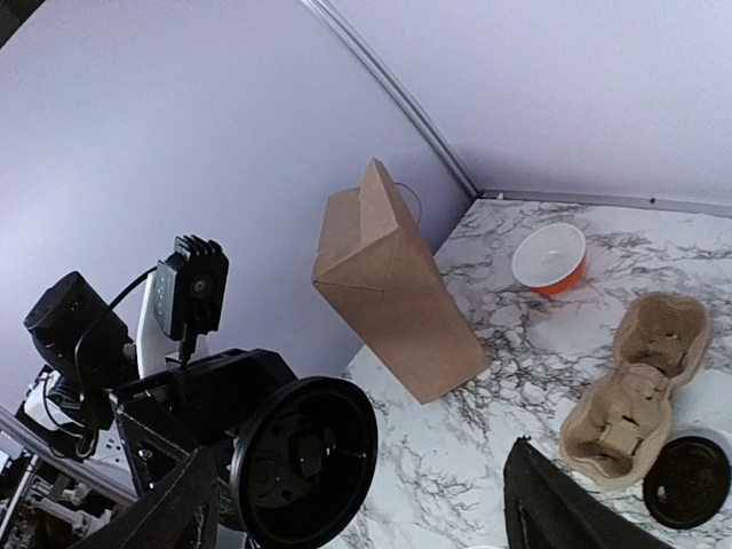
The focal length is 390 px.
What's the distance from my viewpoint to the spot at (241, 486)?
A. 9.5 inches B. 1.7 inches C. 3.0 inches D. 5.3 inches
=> D. 5.3 inches
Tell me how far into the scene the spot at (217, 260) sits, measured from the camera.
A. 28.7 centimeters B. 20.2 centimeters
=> B. 20.2 centimeters
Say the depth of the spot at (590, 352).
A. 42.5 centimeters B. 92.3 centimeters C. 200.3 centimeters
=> A. 42.5 centimeters
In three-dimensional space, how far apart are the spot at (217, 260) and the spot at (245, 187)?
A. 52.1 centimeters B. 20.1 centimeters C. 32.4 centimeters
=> A. 52.1 centimeters
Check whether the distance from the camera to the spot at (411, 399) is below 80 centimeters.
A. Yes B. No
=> A. Yes
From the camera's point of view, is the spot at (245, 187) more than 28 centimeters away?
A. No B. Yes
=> B. Yes
